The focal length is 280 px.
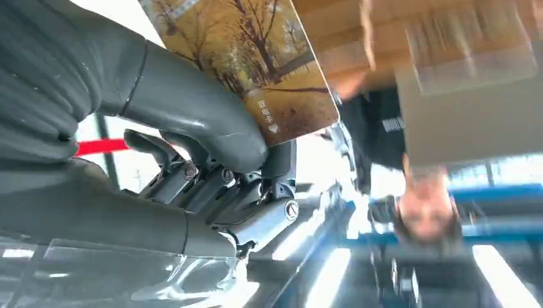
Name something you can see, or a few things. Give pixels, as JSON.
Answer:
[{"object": "card", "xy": [250, 58]}]

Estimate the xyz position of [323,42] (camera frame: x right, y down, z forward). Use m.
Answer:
(0.035, -0.078, 0.188)

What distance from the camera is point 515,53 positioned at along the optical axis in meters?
0.160

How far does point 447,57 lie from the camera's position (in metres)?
0.178

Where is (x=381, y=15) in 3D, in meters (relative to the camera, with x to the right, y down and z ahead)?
(0.069, -0.088, 0.172)

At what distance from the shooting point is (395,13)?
0.564 ft

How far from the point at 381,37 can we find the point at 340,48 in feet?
0.091

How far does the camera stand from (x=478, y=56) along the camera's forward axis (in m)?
0.169

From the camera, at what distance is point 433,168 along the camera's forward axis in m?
0.300

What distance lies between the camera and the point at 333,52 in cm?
19.7

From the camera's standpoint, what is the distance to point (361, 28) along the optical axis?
0.181 meters

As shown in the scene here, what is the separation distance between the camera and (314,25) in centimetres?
18.4
